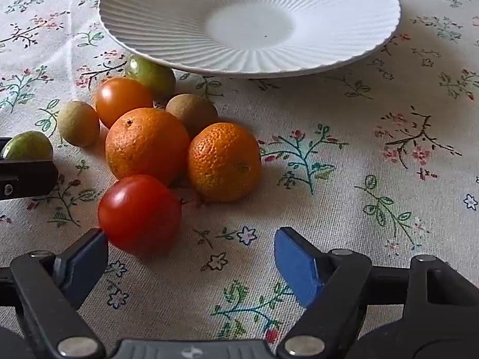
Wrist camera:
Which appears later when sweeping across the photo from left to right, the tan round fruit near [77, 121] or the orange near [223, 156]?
the orange
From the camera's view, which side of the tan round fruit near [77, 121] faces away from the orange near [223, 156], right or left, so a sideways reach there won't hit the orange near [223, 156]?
left
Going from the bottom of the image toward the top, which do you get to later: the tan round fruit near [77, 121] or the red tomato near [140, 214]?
the tan round fruit
